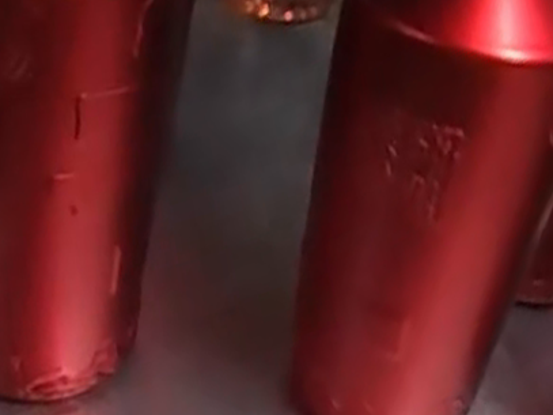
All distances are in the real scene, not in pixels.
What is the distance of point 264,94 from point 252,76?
1.48 inches

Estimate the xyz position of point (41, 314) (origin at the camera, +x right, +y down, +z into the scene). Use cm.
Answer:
(-8.5, 3.9, 38.1)

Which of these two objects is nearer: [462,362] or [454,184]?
[454,184]

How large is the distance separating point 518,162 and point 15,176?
0.239 m

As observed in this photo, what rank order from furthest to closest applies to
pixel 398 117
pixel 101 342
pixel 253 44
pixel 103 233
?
pixel 253 44 → pixel 101 342 → pixel 103 233 → pixel 398 117

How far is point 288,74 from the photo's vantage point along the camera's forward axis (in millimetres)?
642

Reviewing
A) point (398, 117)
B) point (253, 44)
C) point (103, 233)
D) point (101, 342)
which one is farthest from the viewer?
point (253, 44)

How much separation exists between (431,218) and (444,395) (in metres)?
0.093

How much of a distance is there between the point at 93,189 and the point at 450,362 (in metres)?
0.146

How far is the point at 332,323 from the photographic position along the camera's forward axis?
1.295 feet

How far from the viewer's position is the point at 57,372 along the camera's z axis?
398 millimetres

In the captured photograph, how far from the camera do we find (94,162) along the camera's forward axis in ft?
1.093

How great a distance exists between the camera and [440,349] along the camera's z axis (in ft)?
1.247

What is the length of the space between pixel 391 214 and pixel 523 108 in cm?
5.7

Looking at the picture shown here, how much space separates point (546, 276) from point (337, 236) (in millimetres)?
155

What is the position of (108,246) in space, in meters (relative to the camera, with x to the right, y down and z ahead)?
(-0.058, 0.013, 0.362)

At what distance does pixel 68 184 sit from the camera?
1.112ft

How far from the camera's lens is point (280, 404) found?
1.385ft

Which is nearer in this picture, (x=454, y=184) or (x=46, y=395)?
(x=454, y=184)

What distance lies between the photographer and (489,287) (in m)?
0.366

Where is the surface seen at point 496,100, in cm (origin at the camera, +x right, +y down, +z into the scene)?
(6.5, -3.2, 30.8)

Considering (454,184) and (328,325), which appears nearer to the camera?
(454,184)

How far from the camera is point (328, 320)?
0.395 m
